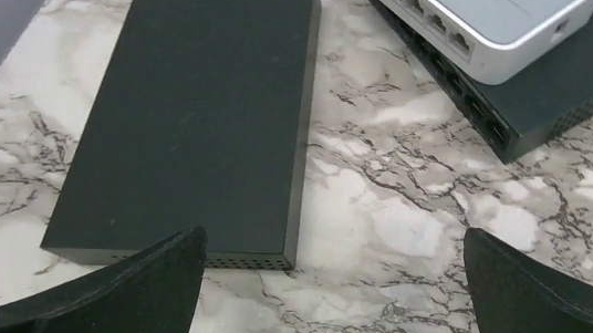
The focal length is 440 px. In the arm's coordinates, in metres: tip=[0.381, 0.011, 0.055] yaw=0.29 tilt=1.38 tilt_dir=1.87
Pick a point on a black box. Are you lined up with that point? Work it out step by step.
Black box: at (196, 134)
Going straight down, the gripper lands at: (342, 273)
Offset right in the picture: about -0.062 m
Offset up in the picture: about 0.054 m
Picture right, in the arm's axes = (cos(yaw), sin(yaw)) = (cos(0.29), sin(0.29)) = (0.958, 0.286)
Picture up, in the arm's axes = (-sin(yaw), cos(yaw)) = (-0.286, 0.958)
Move = offset right * picture right + offset up * picture up = -0.062 * (0.958, 0.286) + 0.054 * (-0.286, 0.958) = (-0.075, 0.034) m
New position = tip + move = (0.381, 0.011) + (-0.075, 0.034) = (0.306, 0.045) m
Distance to move = sqrt((-0.075)^2 + 0.034^2) = 0.082 m
Lined up (within 0.02 m)? 0.082 >= 0.02, so no
